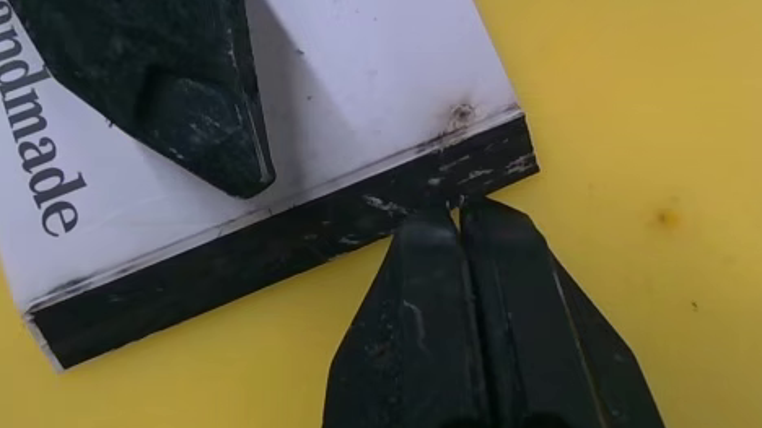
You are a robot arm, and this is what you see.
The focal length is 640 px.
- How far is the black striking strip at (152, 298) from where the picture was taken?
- 0.097 m.
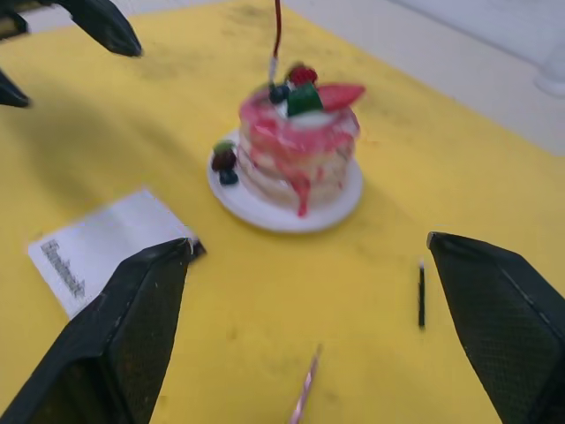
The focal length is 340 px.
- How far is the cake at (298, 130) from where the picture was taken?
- 0.213 m.
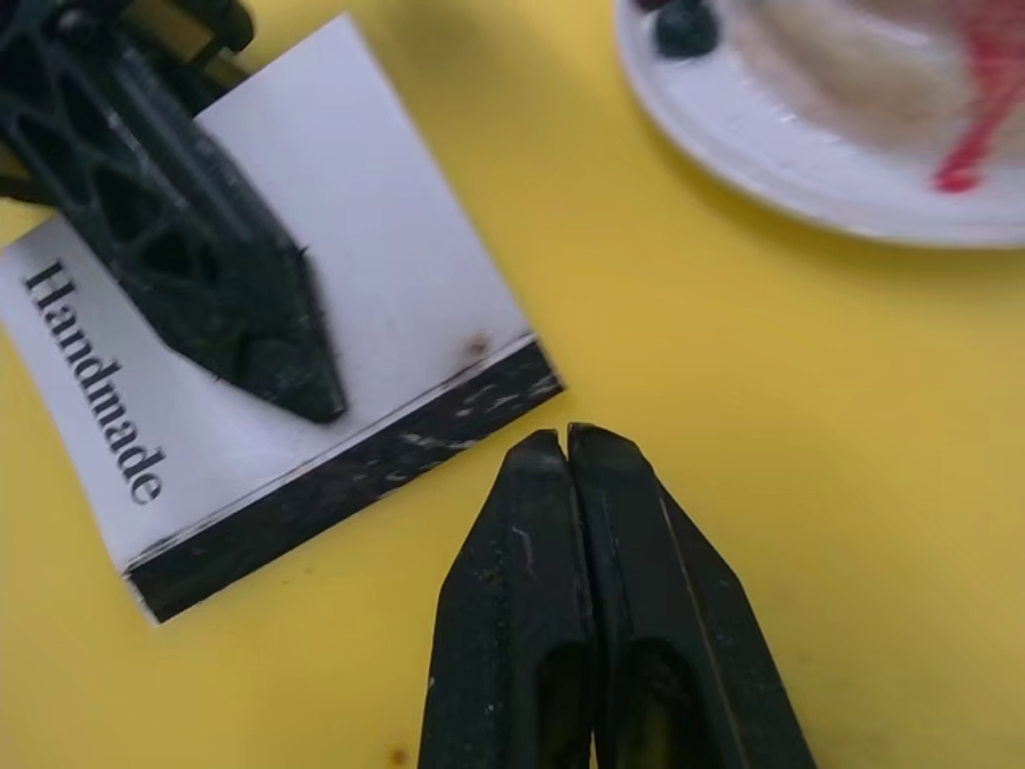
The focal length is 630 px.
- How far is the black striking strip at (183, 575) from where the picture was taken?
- 0.107 m.
